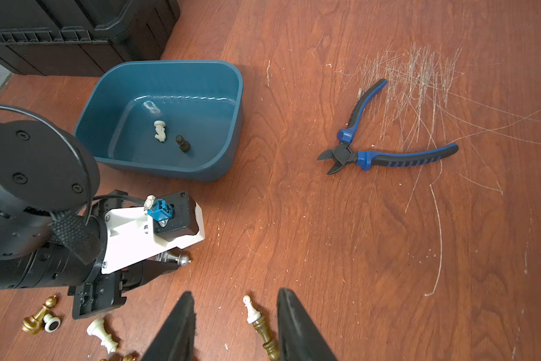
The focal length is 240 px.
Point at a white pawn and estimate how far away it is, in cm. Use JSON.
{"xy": [95, 329], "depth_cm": 28.3}
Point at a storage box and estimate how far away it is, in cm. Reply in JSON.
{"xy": [53, 19], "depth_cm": 35.6}
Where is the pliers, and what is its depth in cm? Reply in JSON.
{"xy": [366, 159], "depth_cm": 28.0}
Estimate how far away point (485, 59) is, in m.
0.32
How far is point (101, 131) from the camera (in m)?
0.39
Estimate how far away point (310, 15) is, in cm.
42.4
